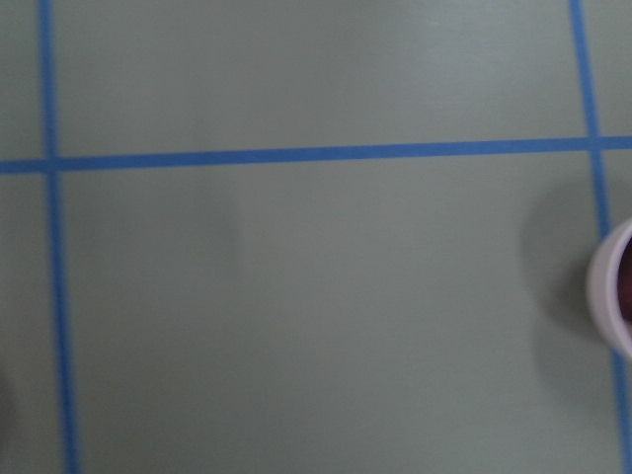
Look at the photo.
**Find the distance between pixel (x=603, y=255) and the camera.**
0.321 m

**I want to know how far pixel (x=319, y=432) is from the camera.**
0.330 m

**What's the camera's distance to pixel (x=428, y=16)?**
0.342 m

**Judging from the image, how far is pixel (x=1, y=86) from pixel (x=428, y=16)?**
0.316 m

